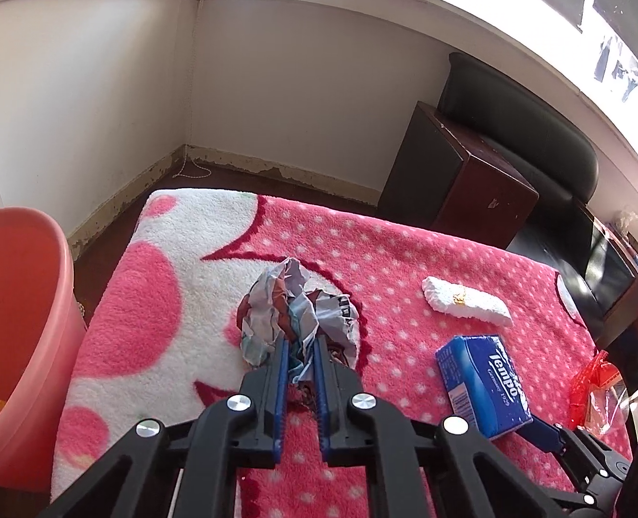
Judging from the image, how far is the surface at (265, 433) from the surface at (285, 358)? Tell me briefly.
I'd say 3.5 centimeters.
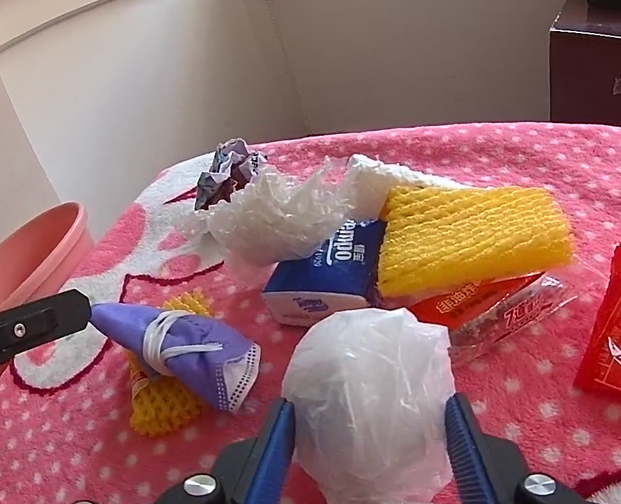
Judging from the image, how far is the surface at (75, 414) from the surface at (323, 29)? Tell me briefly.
I'd say 137.9 centimeters.
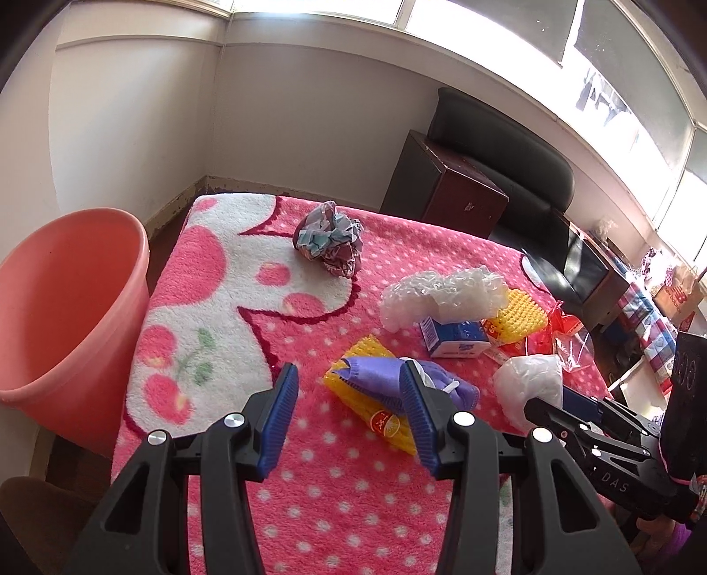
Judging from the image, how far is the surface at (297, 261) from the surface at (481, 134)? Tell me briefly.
I'd say 105.0 centimeters.
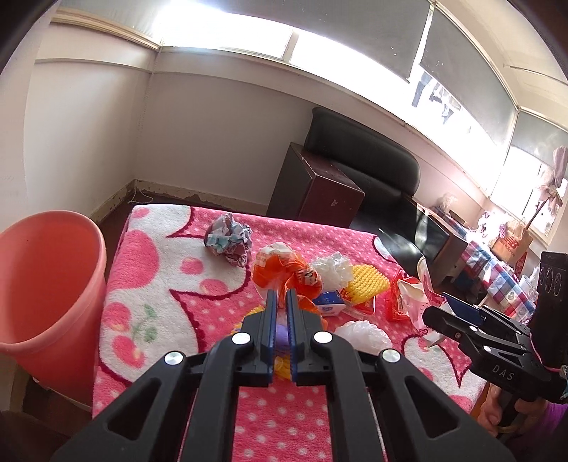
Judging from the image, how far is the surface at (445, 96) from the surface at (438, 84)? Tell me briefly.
I'd say 11.4 centimeters.
